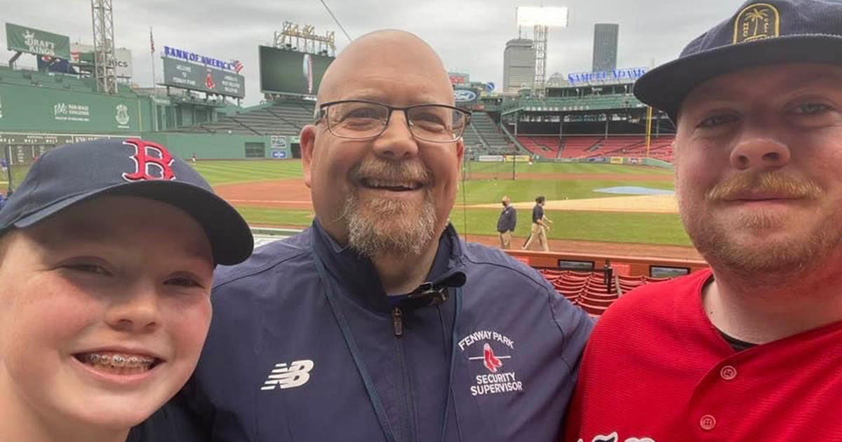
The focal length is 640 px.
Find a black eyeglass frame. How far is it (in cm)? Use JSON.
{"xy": [388, 118], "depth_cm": 61.7}
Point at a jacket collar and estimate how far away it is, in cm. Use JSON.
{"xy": [366, 273], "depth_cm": 60.4}
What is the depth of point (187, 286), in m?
0.539
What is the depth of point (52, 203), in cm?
51.2
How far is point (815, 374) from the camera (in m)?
0.548
